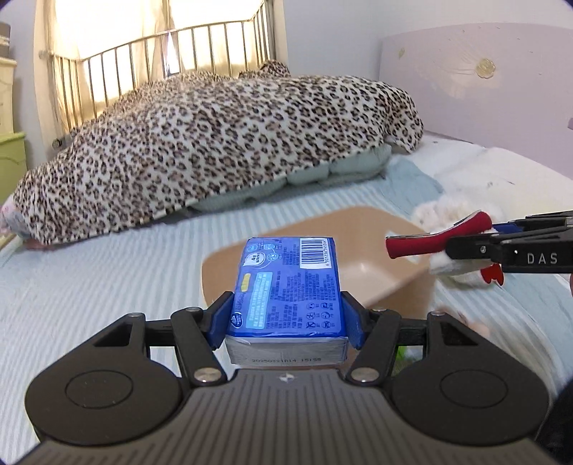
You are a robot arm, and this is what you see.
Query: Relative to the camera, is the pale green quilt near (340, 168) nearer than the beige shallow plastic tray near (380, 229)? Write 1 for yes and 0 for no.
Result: 0
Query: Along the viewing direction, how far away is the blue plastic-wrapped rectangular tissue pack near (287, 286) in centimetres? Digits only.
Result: 13.6
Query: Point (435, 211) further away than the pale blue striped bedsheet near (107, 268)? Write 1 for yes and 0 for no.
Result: 0
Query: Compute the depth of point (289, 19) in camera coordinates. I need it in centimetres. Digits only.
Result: 108.4
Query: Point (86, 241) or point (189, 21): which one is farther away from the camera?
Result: point (189, 21)
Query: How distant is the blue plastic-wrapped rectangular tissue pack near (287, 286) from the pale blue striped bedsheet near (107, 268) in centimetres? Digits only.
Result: 59.3
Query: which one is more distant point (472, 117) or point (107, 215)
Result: point (472, 117)
